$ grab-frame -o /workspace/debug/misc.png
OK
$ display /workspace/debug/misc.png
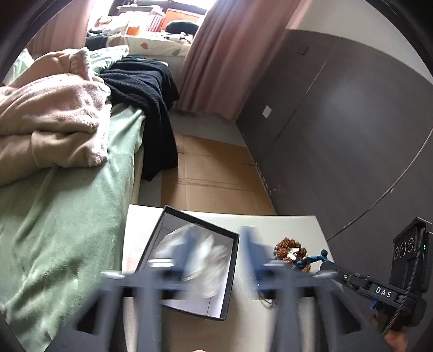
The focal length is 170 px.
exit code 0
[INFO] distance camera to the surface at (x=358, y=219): 0.51 metres
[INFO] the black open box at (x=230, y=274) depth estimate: 0.18 metres
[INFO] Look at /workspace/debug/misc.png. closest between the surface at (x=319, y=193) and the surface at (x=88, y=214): the surface at (x=88, y=214)
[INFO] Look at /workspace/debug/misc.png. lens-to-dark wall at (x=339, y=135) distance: 0.62 metres
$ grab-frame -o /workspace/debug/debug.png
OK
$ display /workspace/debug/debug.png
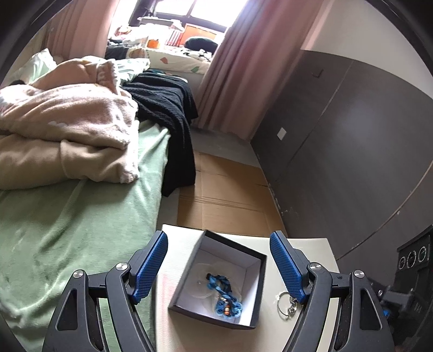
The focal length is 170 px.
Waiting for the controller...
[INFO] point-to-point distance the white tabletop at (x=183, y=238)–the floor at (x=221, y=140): 1.38 metres
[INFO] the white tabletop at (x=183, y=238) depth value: 0.26 metres
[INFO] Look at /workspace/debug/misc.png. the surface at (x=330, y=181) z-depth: 0.67 metres
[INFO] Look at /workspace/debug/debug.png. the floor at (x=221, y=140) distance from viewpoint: 1.53 metres
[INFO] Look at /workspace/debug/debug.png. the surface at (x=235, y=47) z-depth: 0.95 metres
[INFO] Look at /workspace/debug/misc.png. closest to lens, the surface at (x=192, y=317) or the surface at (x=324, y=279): the surface at (x=324, y=279)
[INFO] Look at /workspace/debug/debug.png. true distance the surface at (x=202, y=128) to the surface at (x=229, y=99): 0.40 metres
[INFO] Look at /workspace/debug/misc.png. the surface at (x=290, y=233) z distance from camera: 0.33 metres
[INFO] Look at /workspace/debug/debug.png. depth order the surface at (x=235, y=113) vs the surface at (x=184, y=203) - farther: the surface at (x=235, y=113)
